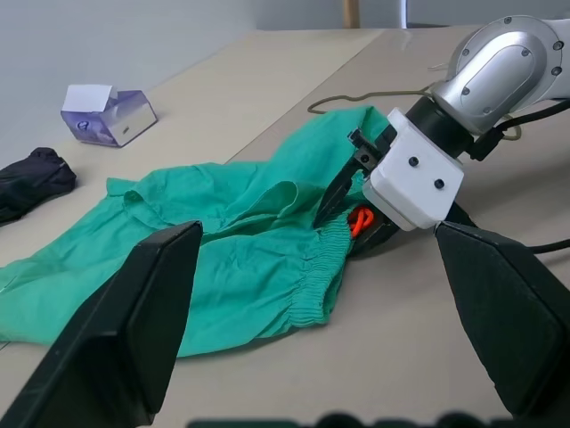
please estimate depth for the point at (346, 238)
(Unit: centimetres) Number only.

27.6

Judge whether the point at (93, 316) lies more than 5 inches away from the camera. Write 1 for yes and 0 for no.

0

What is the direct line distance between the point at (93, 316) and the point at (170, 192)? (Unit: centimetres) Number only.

33.1

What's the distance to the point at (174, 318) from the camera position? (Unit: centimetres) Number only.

7.9

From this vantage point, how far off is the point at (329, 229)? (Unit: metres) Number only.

0.290

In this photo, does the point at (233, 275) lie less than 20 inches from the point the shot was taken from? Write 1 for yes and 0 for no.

1

